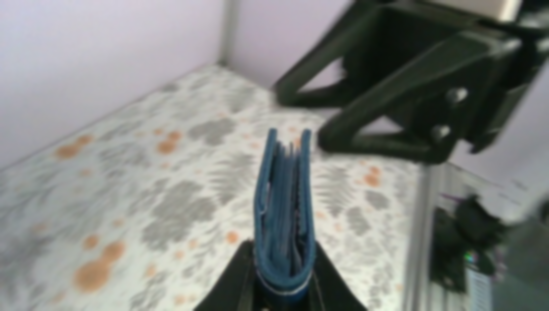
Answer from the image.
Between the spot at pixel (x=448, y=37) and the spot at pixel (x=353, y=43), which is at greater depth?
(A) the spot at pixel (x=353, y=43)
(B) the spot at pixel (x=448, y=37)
(A) the spot at pixel (x=353, y=43)
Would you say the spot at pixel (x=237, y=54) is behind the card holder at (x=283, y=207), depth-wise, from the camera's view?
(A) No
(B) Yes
(B) Yes
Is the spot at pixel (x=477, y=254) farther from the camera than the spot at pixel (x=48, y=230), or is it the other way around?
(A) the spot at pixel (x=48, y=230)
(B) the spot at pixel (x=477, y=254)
(B) the spot at pixel (x=477, y=254)
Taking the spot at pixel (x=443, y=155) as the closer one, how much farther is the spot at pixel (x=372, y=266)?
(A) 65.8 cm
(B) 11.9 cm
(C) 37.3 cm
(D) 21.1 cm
(C) 37.3 cm
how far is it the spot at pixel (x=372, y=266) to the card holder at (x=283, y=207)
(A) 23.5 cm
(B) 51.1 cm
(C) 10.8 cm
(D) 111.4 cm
(B) 51.1 cm
